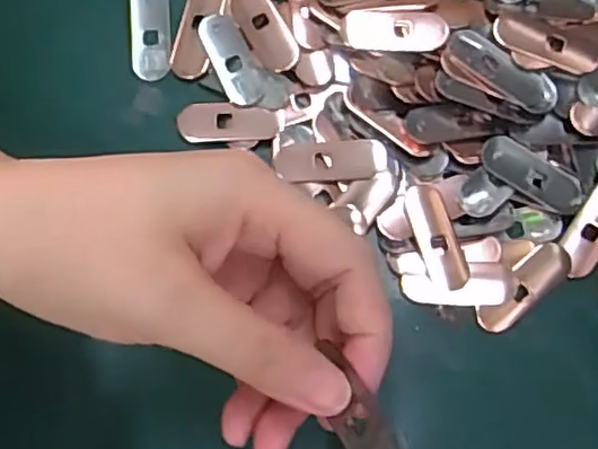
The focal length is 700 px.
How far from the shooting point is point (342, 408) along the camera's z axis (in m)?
0.19

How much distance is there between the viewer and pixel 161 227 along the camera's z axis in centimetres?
18.3

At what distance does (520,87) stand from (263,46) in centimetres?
12.2

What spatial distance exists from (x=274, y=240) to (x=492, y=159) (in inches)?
6.45

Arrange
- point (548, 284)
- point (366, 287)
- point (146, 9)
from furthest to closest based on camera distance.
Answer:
1. point (146, 9)
2. point (548, 284)
3. point (366, 287)

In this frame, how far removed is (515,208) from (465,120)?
0.154ft

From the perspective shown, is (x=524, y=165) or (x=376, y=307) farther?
(x=524, y=165)

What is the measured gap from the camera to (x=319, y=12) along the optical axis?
0.34 m

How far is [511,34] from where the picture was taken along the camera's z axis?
1.075ft

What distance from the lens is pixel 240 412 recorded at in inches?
8.13

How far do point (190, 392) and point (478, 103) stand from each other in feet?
0.60

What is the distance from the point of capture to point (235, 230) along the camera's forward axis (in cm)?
18.9

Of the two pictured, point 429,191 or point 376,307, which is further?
point 429,191

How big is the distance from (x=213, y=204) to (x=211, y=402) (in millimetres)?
148

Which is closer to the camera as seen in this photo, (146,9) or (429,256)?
(429,256)

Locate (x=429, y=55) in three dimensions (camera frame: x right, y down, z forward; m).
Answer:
(0.061, -0.079, 0.326)

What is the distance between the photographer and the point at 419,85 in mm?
322

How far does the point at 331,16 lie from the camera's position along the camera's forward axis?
1.100ft

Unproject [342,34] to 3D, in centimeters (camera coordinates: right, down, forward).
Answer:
(2.1, -9.0, 33.3)

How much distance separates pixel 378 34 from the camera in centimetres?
33.0

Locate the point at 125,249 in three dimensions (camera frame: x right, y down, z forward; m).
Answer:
(-0.044, 0.006, 0.179)

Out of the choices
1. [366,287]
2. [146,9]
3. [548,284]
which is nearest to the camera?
[366,287]

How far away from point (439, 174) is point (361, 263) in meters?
0.15
